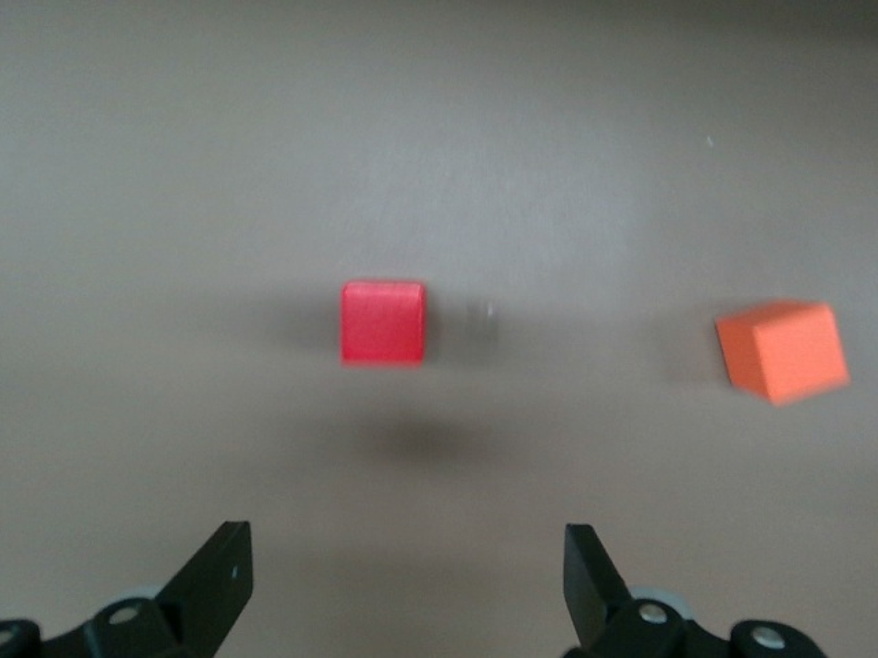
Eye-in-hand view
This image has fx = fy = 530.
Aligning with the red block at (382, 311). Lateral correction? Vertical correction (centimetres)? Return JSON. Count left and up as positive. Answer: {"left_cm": 2.8, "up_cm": 6.2}
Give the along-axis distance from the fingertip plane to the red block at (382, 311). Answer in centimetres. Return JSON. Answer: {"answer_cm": 17.5}
